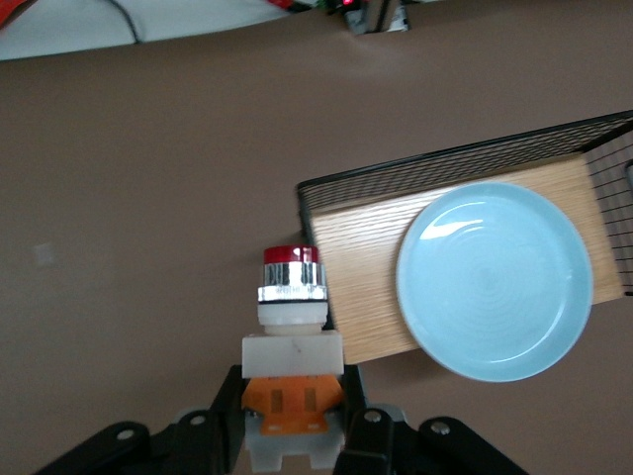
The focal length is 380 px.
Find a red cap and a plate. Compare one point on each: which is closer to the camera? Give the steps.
Red cap: at (298, 252), depth ≈ 15.5 cm
Plate: at (496, 282), depth ≈ 38.1 cm
Comparison: 15.5 < 38.1
Closer to the camera: red cap
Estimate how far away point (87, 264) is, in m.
0.512
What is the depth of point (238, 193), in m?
0.531
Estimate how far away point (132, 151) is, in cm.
52.9
